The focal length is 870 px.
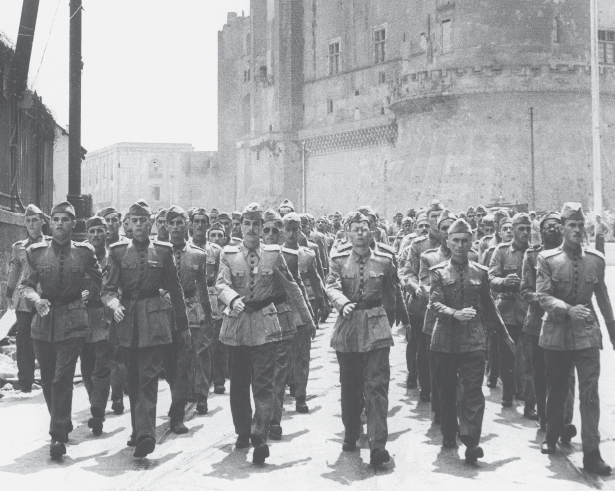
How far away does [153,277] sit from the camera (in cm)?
719

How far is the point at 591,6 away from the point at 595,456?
28.6m

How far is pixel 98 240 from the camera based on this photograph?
8.98 m

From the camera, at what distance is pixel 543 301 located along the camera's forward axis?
6.93 m

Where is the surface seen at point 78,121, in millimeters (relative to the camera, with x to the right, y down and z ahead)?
(-3520, -1912, 13391)

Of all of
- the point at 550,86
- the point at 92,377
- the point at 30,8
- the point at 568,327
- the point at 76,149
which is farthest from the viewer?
the point at 550,86

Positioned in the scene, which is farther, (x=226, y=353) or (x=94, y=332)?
(x=226, y=353)

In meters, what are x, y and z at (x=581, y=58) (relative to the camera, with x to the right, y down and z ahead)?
(13.11, -8.92, 41.59)

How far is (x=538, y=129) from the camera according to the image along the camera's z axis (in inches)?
1545

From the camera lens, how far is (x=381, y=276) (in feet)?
23.5

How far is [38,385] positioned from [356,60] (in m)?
44.7

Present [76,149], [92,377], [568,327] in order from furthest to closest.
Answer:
1. [76,149]
2. [92,377]
3. [568,327]

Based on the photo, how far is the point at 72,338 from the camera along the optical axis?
23.6 ft

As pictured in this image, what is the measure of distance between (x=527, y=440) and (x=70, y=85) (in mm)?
8961

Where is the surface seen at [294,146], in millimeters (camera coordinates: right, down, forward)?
(-813, -6181, 54500)

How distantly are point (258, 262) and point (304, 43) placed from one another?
50443mm

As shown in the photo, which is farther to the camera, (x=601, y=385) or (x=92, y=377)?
(x=601, y=385)

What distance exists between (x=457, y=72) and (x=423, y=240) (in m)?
31.4

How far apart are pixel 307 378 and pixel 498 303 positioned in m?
2.19

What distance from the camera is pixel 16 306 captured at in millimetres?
9984

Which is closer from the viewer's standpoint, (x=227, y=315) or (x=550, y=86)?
(x=227, y=315)

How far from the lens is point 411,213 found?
17.8 metres

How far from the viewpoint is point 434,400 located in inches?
314
